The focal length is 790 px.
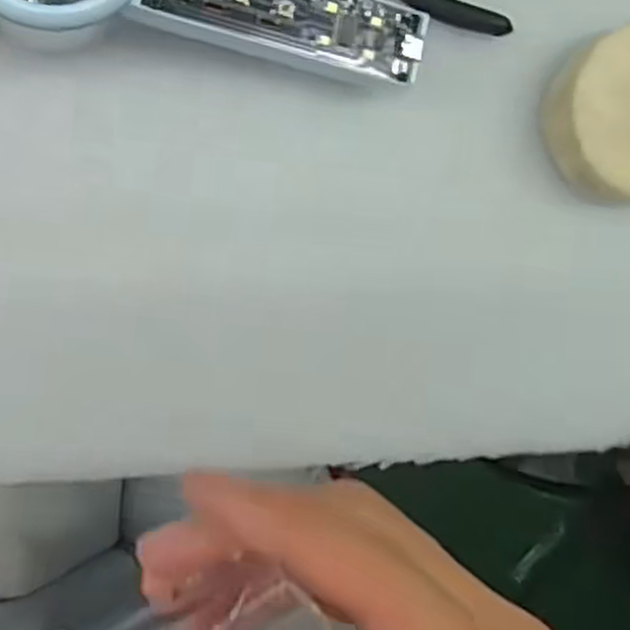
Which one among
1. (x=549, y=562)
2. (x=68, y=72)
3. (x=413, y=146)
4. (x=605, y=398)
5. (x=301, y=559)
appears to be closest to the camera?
(x=301, y=559)

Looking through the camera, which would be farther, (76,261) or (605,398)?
(605,398)

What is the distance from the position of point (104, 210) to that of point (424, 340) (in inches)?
5.13

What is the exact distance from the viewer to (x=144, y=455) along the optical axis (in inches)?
11.41

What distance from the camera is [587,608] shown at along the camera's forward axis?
1507 mm

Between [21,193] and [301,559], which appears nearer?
[301,559]

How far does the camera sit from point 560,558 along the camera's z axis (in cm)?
151.8

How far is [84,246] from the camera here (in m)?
0.282

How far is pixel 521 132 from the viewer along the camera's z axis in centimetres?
30.0

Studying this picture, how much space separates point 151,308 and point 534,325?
148mm

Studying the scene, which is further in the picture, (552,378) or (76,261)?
(552,378)

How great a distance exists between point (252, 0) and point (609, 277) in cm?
17.5

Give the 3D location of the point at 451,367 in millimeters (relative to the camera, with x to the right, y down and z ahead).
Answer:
(52, 18, 313)

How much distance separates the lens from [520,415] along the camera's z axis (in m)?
0.322

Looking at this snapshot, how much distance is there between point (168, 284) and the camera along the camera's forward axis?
0.291 metres

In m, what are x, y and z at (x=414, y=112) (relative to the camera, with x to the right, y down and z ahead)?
(0.037, -0.077, 0.291)

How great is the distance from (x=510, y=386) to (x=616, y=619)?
134.5 centimetres

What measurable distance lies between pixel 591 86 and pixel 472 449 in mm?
143

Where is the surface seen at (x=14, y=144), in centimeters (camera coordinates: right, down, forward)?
(-10.7, -6.1, 26.9)

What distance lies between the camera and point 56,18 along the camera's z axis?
0.689ft

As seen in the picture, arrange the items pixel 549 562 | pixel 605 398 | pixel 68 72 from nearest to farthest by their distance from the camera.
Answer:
pixel 68 72 → pixel 605 398 → pixel 549 562

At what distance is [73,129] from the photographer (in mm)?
273
